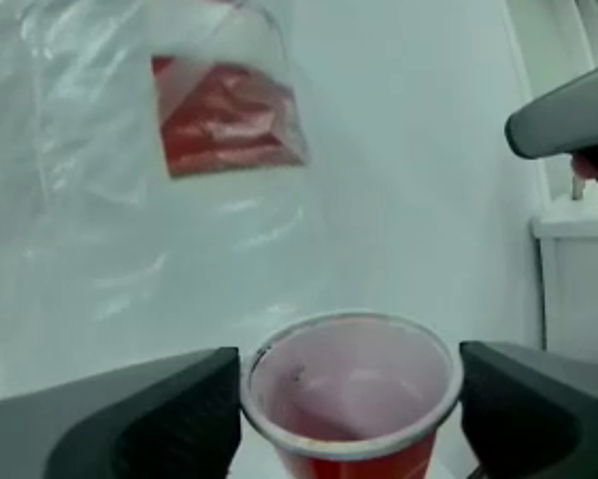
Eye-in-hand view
Give me the range from the camera to pixel (569,301). Report lengths in metres. Just the number. 0.902
Which has more distance from the camera: pixel (162,77) or pixel (554,216)? pixel (554,216)
Is the separation between pixel (362,152) and the camera under 0.31 m? Yes or no? No.
Estimate how far from the lens pixel (488,260) is. Report lengths in metres. Just the number. 0.806
Not the pixel distance, the real one: how far is pixel (224,324) from pixel (543,286)? Report lengths in metres. Just the number. 1.089
what is distance of pixel (543,286) to the camera
Report lengths in metres. Just the number. 0.967
Can you tell how far pixel (224,324) is from the camera? Report lengths in metres. Just the number. 0.480
Distance from pixel (362,152) to pixel (162,77)? Report lengths in metres. Just the number. 0.525
